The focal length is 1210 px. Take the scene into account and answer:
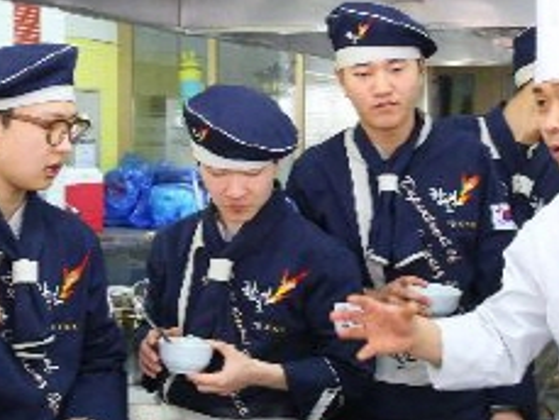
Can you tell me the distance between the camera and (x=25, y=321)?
228 centimetres

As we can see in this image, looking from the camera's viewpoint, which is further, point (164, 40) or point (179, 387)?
point (164, 40)

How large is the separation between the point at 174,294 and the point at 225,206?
27 cm

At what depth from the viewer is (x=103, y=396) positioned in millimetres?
2408

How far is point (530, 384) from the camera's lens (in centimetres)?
322

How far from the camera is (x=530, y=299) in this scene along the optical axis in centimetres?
241

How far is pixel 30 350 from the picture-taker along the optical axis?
2.29 m

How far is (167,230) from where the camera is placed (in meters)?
2.92

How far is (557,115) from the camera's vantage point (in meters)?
2.17

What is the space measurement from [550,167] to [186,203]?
1.74 m

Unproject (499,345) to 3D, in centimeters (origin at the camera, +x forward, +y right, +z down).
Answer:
(238, 43, 27)

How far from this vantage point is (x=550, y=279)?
2.33 metres

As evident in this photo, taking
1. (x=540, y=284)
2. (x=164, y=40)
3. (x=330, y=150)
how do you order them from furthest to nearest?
(x=164, y=40) > (x=330, y=150) > (x=540, y=284)

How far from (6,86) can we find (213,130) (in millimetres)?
518

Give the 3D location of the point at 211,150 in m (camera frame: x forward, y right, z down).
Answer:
(2.69, -0.15, -0.13)

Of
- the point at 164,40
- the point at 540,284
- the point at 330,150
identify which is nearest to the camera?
the point at 540,284

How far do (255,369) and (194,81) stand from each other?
4.07 metres

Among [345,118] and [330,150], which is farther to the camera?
[345,118]

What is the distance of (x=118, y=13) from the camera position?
3.44 meters

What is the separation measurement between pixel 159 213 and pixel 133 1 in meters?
1.43

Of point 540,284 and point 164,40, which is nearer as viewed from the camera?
point 540,284

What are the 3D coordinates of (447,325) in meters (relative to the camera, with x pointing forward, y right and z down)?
(2.36, 0.33, 0.23)

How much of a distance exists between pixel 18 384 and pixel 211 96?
83 cm
